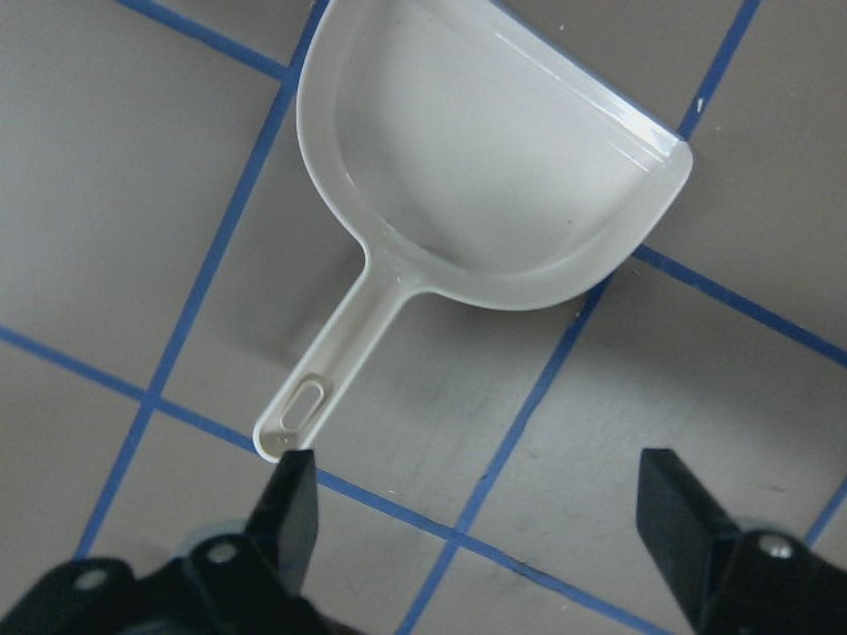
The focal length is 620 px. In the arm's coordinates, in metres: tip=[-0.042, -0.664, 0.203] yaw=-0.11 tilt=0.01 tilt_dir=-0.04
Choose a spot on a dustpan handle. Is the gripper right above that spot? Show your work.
Dustpan handle: pixel (324, 371)
Going straight down, the gripper lands at: (457, 312)
Offset right in the image ≈ -0.075 m
Offset up in the image ≈ -0.030 m
Image right, in the arm's axes = (cos(yaw), sin(yaw)) = (cos(-0.11), sin(-0.11)) = (0.994, -0.110)
Image up, in the arm's axes = (-sin(yaw), cos(yaw)) = (0.110, 0.994)
Move = offset right × image right + offset up × image up = -0.075 × (0.994, -0.110) + (-0.030) × (0.110, 0.994) = (-0.078, -0.022) m
Target = tip + move = (-0.042, -0.664) + (-0.078, -0.022) = (-0.120, -0.686) m
Length of the move = √((-0.078)² + (-0.022)²) = 0.081 m
Lined up (within 0.02 m)? 0.081 ≥ 0.02, so no
